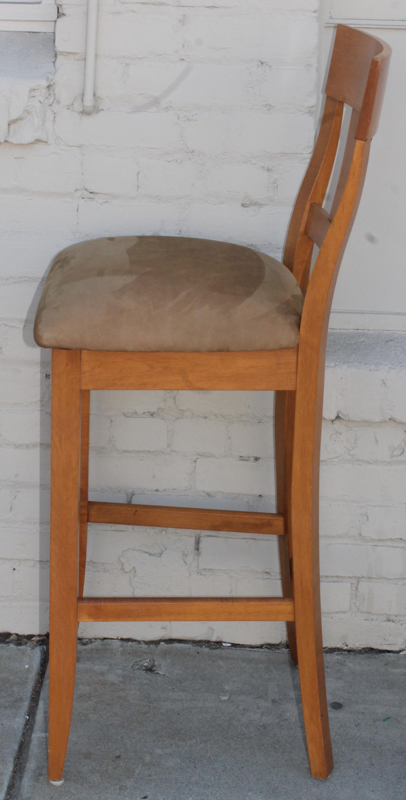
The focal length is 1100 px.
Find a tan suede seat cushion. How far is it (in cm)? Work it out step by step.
Pixel: (168, 298)
Edges: (43, 296), (303, 298)
Apparent span = √((303 - 43)² + (298 - 296)²) = 260 px
Actual span ≈ 37.2 cm
Depth = focal length · actual span / apparent span = 1100 · 37.2 / 260 = 157.4 cm
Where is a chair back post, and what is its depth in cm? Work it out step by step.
Pixel: (365, 102)
Edges: (312, 350), (367, 35)
Apparent span = √((367 - 312)² + (350 - 35)²) = 320 px
Actual span ≈ 46.3 cm
Depth = focal length · actual span / apparent span = 1100 · 46.3 / 320 = 159.2 cm
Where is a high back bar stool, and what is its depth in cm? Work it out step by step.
Pixel: (208, 350)
Edges: (57, 782), (343, 26)
Apparent span = √((343 - 57)² + (782 - 26)²) = 808 px
Actual span ≈ 120.2 cm
Depth = focal length · actual span / apparent span = 1100 · 120.2 / 808 = 163.6 cm
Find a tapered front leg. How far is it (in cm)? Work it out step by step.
Pixel: (64, 551)
Edges: (61, 778), (67, 353)
Apparent span = √((67 - 61)² + (778 - 353)²) = 425 px
Actual span ≈ 64.6 cm
Depth = focal length · actual span / apparent span = 1100 · 64.6 / 425 = 167.2 cm
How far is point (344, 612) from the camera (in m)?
2.140
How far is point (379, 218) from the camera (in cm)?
209.4
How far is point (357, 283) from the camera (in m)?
2.122
